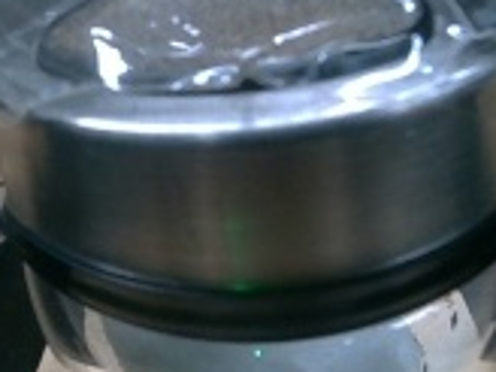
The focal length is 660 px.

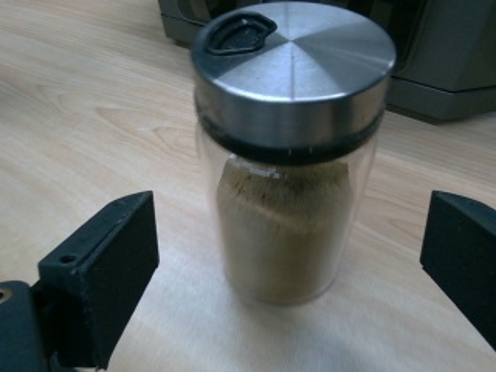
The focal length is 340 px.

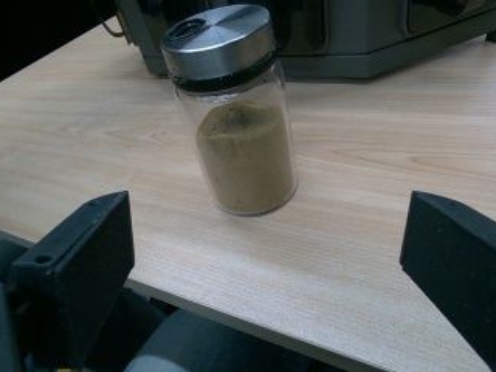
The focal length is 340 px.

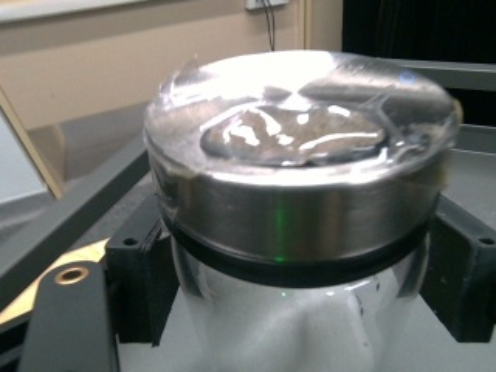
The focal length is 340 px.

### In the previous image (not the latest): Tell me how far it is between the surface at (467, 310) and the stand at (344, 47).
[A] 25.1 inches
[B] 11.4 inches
B

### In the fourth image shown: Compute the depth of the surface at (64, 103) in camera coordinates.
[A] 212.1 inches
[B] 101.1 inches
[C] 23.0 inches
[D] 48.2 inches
D

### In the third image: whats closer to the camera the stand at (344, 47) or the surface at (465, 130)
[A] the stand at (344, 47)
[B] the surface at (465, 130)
B

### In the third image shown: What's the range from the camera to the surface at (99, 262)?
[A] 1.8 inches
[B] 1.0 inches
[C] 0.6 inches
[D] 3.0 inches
D

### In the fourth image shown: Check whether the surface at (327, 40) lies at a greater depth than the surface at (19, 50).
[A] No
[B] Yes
B

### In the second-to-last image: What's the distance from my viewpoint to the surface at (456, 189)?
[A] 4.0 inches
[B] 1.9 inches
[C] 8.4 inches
C

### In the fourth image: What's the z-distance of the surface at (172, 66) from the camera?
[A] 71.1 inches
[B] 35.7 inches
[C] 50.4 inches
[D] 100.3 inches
C

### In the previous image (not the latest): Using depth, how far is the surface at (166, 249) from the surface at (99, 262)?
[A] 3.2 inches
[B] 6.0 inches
B

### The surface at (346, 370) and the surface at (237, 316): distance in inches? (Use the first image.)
0.5 inches

